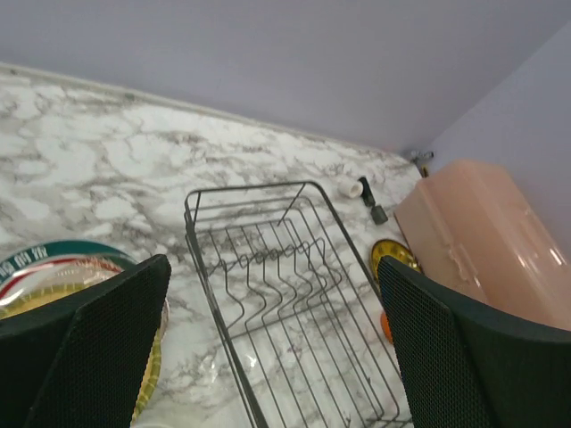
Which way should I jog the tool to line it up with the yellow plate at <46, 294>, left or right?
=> Left
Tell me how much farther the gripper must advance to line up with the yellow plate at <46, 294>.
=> 0.100 m
